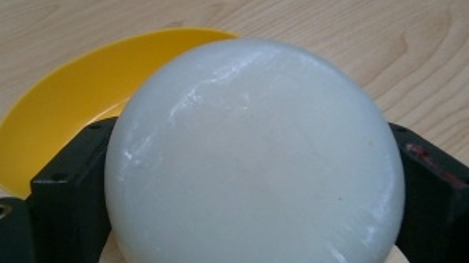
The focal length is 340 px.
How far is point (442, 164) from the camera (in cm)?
7.0
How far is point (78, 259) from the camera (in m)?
0.067
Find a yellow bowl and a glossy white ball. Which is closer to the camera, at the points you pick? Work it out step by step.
Yellow bowl: pixel (84, 92), depth: about 16.7 cm
Glossy white ball: pixel (256, 177), depth: about 5.9 cm
Comparison: 5.9 < 16.7
Closer: glossy white ball
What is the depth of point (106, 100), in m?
0.176
